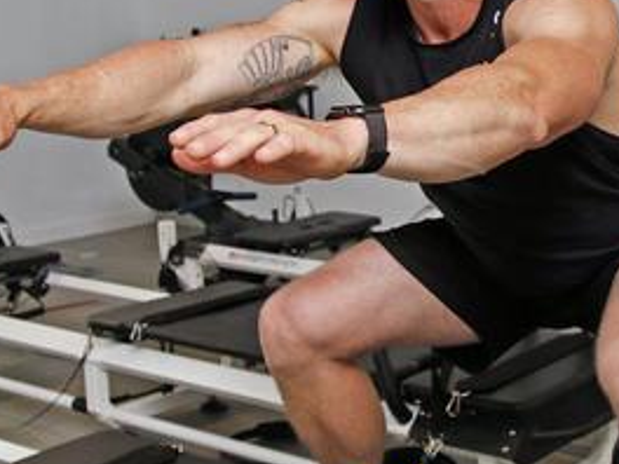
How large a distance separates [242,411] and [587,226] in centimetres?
233

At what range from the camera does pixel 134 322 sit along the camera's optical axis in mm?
3473

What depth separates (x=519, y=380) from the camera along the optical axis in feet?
8.93

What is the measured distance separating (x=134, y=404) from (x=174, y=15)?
3938 millimetres

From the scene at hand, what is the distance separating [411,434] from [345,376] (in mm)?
810

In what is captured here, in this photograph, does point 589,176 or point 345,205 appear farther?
point 345,205

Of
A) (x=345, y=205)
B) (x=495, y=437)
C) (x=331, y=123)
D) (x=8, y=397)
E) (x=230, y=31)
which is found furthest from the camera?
(x=345, y=205)

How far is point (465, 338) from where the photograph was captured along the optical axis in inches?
79.1

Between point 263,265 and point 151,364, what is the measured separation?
1184 mm

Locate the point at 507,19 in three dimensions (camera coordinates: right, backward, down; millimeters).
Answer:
(281, -1677, -301)

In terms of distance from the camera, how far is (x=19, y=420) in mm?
3948

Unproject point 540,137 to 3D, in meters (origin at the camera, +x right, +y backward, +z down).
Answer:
(0.26, -1.33, -0.11)

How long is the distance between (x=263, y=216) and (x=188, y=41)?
482 cm

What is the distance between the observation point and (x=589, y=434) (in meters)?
3.03

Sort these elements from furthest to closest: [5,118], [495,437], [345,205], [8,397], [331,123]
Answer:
[345,205] > [8,397] > [495,437] > [5,118] > [331,123]

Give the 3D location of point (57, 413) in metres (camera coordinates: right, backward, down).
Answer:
(-0.81, -3.99, 0.58)

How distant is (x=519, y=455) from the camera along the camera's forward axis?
8.42ft

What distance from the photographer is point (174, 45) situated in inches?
73.6

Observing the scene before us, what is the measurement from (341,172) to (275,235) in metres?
3.58

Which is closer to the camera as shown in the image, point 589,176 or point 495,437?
point 589,176

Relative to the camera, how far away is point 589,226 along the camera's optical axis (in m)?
1.79

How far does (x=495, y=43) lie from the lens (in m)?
1.69

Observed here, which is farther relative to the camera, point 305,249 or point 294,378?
point 305,249
